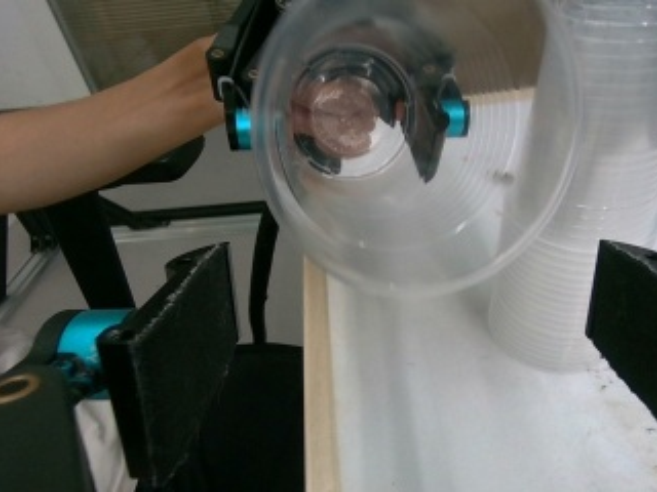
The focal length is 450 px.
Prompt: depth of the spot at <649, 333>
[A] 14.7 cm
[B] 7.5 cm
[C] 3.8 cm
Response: [B] 7.5 cm

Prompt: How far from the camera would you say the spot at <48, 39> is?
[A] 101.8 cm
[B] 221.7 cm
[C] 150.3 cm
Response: [B] 221.7 cm

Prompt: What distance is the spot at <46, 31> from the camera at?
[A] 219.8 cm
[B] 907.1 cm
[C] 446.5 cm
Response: [A] 219.8 cm

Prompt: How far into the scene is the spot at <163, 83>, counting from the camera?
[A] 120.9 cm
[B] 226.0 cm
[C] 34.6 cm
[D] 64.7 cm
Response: [C] 34.6 cm

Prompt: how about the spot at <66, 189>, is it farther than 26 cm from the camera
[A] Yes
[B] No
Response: [A] Yes

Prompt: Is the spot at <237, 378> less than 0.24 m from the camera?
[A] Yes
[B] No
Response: [B] No

